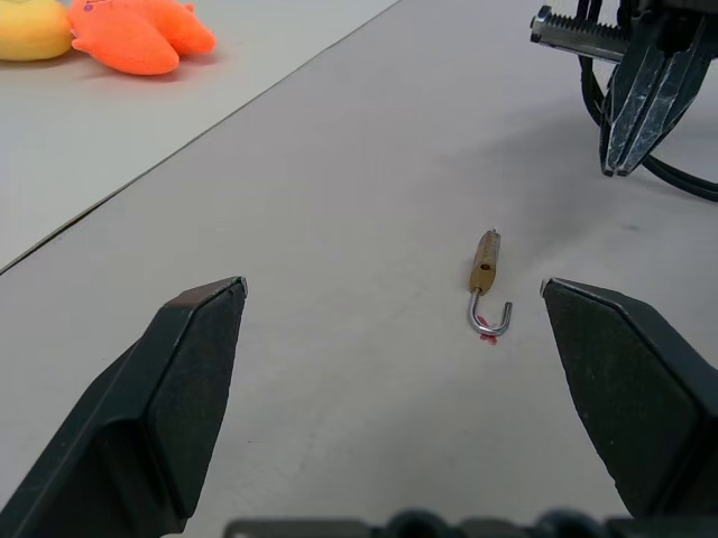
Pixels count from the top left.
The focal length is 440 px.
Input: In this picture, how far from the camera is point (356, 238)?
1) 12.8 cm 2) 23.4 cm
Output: 2) 23.4 cm
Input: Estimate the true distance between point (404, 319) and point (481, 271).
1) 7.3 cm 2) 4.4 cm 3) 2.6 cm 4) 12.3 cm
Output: 2) 4.4 cm
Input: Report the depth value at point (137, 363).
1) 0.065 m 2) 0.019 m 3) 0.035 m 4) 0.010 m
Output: 1) 0.065 m
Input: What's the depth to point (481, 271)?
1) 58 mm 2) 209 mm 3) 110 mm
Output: 2) 209 mm
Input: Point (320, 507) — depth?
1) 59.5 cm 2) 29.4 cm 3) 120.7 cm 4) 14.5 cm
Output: 4) 14.5 cm
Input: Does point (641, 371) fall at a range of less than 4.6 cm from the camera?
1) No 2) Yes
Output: 1) No
